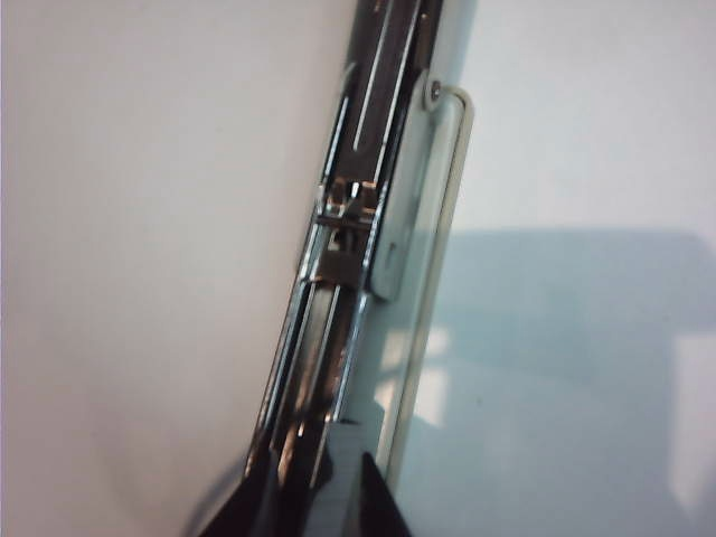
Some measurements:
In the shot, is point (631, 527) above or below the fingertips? below
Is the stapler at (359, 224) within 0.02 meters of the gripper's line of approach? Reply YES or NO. NO
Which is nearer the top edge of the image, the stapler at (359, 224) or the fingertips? the stapler at (359, 224)
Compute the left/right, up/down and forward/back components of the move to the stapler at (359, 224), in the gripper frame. right: 0.007 meters, up: 0.033 meters, forward: 0.035 meters
